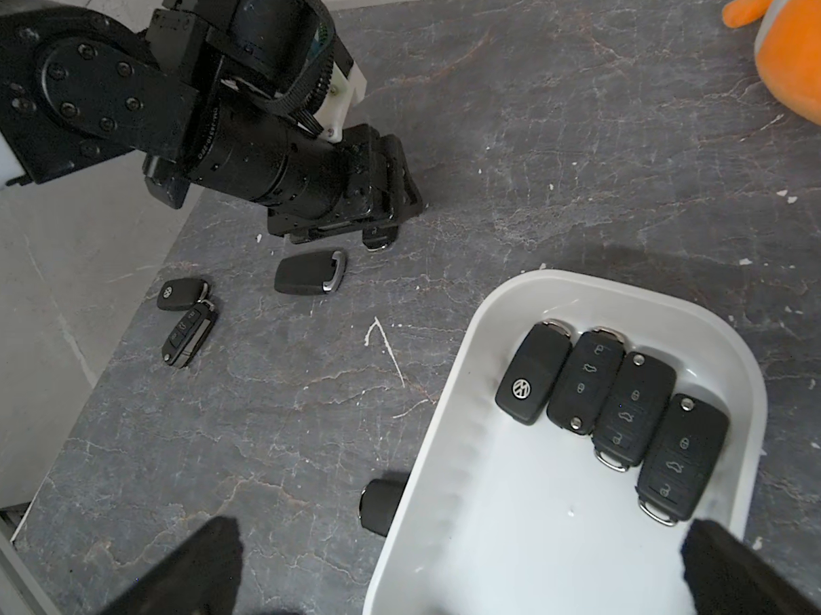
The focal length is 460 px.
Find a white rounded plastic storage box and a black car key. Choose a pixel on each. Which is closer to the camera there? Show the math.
White rounded plastic storage box: pixel (526, 584), depth ≈ 28.1 cm
Black car key: pixel (544, 349), depth ≈ 31.8 cm
Compare the depths: 28.1 < 31.8
Closer: white rounded plastic storage box
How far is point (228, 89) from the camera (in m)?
0.252
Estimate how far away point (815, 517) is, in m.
0.244
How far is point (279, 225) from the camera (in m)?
0.370
